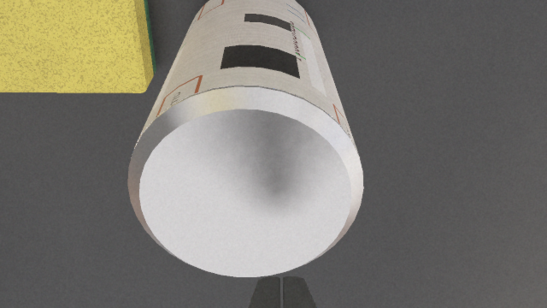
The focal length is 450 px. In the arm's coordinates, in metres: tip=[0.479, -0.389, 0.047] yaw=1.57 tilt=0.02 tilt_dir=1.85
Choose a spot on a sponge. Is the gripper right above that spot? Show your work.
Sponge: pixel (75, 46)
Going straight down, the gripper lands at: (279, 237)
Gap right in the image ≈ -0.085 m
Gap up in the image ≈ 0.027 m
Image right, in the arm's axes = (cos(yaw), sin(yaw)) = (cos(1.57), sin(1.57)) = (0.001, 1.000)
Image up, in the arm's axes = (-sin(yaw), cos(yaw)) = (-1.000, 0.001)
Move = gap right × image right + gap up × image up = -0.085 × (0.001, 1.000) + 0.027 × (-1.000, 0.001) = (-0.027, -0.085) m
Goal = tip + move = (0.479, -0.389) + (-0.027, -0.085) = (0.452, -0.474) m
Length of the move = √((-0.027)² + (-0.085)²) = 0.089 m
Lined up (within 0.02 m)? 0.089 ≥ 0.02, so no
